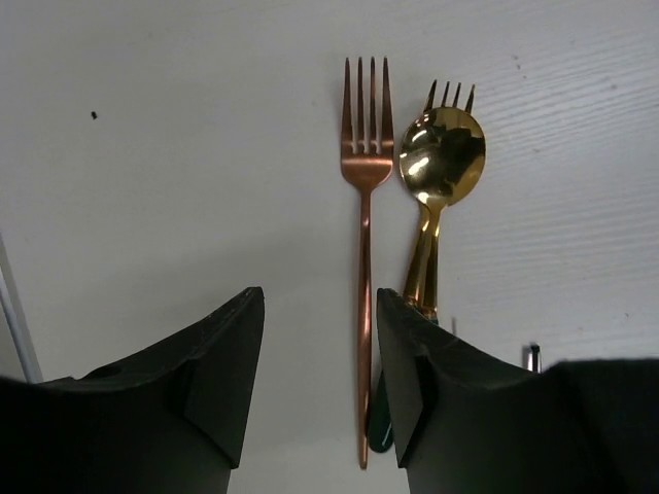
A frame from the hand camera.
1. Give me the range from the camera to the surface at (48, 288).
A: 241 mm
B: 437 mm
A: 241 mm
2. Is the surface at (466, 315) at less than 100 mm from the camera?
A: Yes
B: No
B: No
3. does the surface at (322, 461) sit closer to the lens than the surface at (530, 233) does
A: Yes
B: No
B: No
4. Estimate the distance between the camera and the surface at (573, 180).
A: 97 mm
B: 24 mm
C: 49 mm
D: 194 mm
D: 194 mm
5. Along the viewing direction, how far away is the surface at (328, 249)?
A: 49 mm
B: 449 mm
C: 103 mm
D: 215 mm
D: 215 mm
